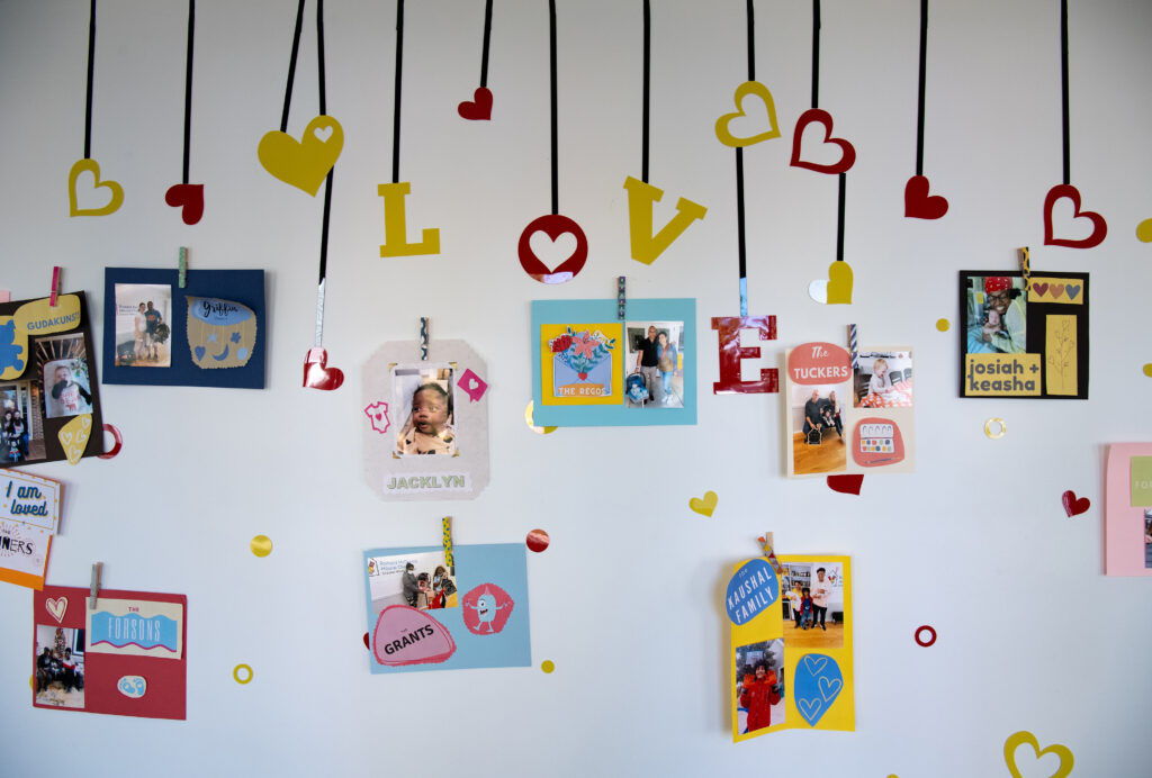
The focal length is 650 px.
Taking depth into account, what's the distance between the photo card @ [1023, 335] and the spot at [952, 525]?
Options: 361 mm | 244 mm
361 mm
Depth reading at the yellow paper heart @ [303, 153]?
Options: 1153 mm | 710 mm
1153 mm
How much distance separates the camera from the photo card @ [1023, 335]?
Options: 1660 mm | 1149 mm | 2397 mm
1149 mm
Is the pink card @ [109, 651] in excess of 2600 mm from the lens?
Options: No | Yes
No
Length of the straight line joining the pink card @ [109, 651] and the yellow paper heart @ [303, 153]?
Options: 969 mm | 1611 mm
969 mm
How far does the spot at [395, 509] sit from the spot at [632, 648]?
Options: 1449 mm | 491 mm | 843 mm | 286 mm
491 mm
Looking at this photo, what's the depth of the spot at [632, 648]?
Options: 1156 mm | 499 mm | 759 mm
1156 mm
